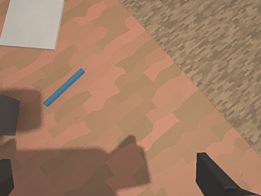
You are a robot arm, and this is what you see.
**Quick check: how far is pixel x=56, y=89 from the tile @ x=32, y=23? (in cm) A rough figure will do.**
8 cm

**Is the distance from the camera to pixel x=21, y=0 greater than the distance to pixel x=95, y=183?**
yes

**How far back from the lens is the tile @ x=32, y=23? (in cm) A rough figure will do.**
22 cm

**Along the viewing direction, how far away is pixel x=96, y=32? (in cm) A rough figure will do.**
22 cm

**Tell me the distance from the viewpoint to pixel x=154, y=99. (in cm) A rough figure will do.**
21 cm

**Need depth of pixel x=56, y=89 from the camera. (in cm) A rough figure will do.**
21 cm

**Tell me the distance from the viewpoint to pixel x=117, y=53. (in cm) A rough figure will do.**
22 cm

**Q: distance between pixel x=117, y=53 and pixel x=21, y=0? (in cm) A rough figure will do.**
13 cm

